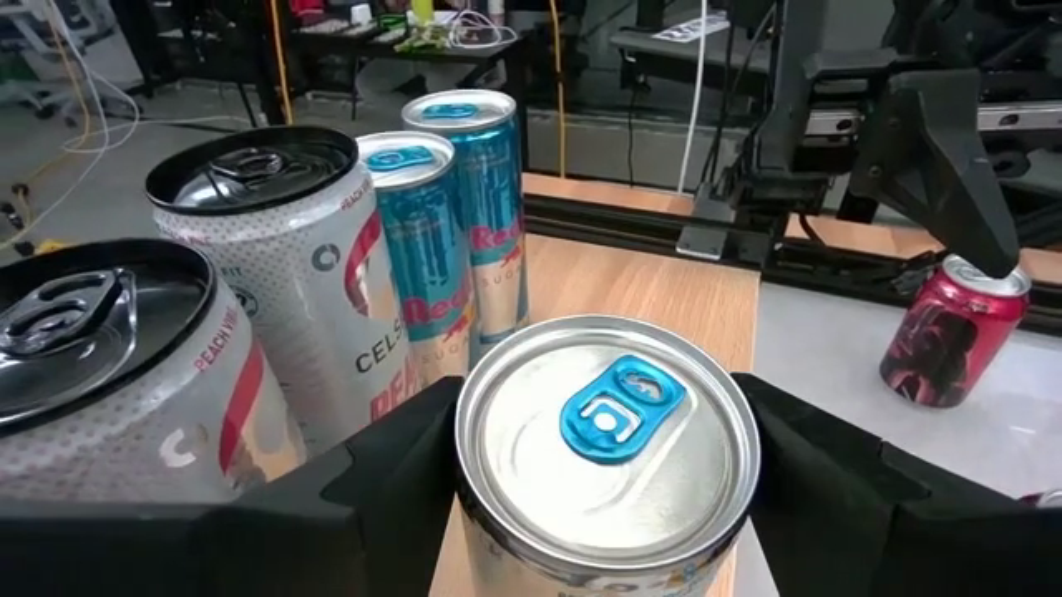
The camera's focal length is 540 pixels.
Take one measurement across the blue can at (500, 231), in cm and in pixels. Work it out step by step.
Actual size ~ 12.2 cm
Edges: (452, 92), (529, 311)
Size in pixels = sqrt((529 - 452)**2 + (311 - 92)**2) = 232 px
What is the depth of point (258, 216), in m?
0.126
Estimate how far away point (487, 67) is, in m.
1.832
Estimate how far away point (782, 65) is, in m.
0.508
